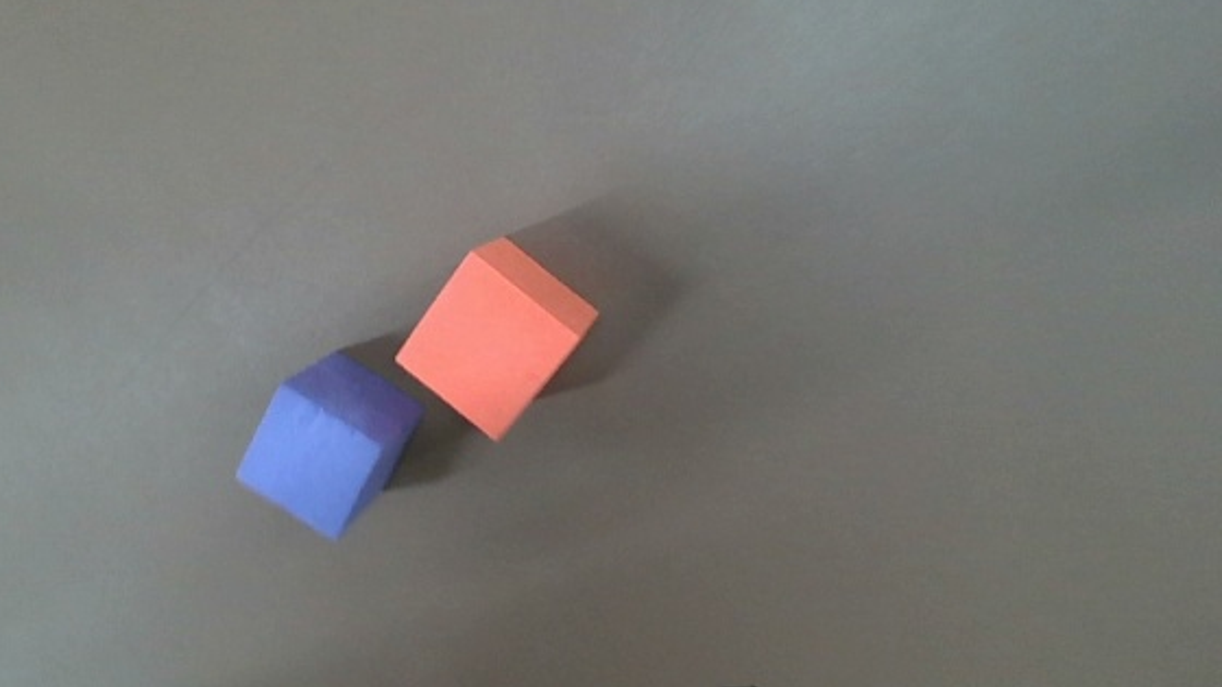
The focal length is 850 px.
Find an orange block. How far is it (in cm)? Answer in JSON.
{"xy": [496, 336], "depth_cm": 36.7}
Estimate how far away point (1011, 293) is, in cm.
37.1
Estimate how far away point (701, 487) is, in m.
0.43
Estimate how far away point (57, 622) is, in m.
0.55
